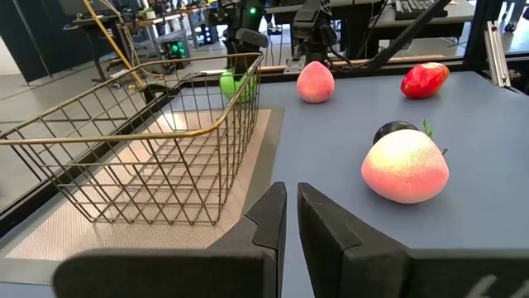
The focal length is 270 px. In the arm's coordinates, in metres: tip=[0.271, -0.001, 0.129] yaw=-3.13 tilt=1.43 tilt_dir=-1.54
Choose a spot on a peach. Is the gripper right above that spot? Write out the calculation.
Peach: pixel (405, 168)
Where the gripper would land: below the image
Error right in the image ≈ 0.118 m
Error up in the image ≈ 0.137 m
Image right, in the arm's axes = (cos(yaw), sin(yaw)) = (cos(-3.13), sin(-3.13)) = (-1.000, -0.012)
Image up, in the arm's axes = (-sin(yaw), cos(yaw)) = (0.012, -1.000)
Move = error right × image right + error up × image up = 0.118 × (-1.000, -0.012) + 0.137 × (0.012, -1.000) = (-0.116, -0.138) m
Target = tip + move = (0.271, -0.001) + (-0.116, -0.138) = (0.155, -0.139) m
Distance to move = √((-0.116)² + (-0.138)²) = 0.180 m
Lined up (within 0.02 m)? 0.180 ≥ 0.02, so no
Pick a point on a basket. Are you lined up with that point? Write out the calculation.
Basket: pixel (136, 148)
Where the gripper would land: below the image
Error right in the image ≈ -0.256 m
Error up in the image ≈ 0.330 m
Image right, in the arm's axes = (cos(yaw), sin(yaw)) = (cos(-3.13), sin(-3.13)) = (-1.000, -0.012)
Image up, in the arm's axes = (-sin(yaw), cos(yaw)) = (0.012, -1.000)
Move = error right × image right + error up × image up = -0.256 × (-1.000, -0.012) + 0.330 × (0.012, -1.000) = (0.260, -0.327) m
Target = tip + move = (0.271, -0.001) + (0.260, -0.327) = (0.531, -0.328) m
Distance to move = √(0.260² + (-0.327)²) = 0.418 m
Lined up (within 0.02 m)? 0.418 ≥ 0.02, so no
